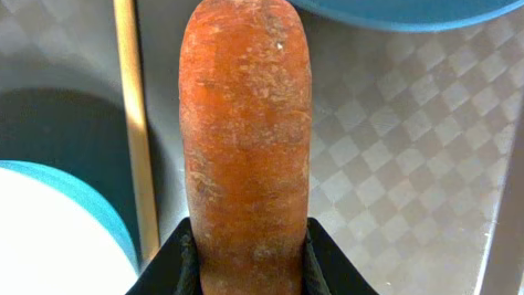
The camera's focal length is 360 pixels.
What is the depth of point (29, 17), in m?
0.143
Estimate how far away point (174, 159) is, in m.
0.159
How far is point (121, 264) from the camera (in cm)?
12.2
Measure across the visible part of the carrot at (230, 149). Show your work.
Real size ~ 2.8 cm
Edges: (185, 150), (308, 148)
Size in the image = sqrt((308 - 185)**2 + (150 - 148)**2) = 123 px
